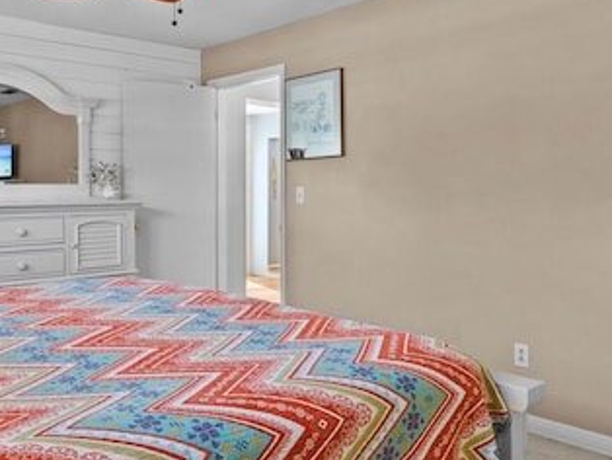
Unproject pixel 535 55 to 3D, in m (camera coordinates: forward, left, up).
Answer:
(3.41, -1.14, 0.90)

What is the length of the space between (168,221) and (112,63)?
4.41 feet

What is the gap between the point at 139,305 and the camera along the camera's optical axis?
7.62ft

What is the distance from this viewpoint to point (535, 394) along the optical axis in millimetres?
1867

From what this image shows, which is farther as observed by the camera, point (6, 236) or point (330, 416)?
point (6, 236)

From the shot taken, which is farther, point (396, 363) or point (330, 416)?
point (396, 363)

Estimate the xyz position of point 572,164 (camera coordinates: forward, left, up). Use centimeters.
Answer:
(332, -127, 33)

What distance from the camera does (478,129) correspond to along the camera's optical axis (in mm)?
3655

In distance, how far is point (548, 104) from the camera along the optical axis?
11.1ft

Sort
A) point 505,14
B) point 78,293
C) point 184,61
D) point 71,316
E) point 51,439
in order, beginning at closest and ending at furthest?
point 51,439
point 71,316
point 78,293
point 505,14
point 184,61

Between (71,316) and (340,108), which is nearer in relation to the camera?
(71,316)

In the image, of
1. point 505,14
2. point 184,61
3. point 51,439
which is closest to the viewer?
point 51,439

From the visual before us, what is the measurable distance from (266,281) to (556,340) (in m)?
5.07

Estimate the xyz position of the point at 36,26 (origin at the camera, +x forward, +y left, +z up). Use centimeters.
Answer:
(429, 194, 146)

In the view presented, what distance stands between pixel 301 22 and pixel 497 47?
1546mm

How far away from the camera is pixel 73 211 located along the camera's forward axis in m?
4.22

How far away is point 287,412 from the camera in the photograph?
4.36ft

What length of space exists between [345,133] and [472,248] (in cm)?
117

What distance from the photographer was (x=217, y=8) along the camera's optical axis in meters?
4.17

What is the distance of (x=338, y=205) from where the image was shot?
442 centimetres

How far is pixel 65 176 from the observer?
4589mm

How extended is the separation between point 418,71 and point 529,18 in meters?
0.70

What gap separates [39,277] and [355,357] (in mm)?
3042
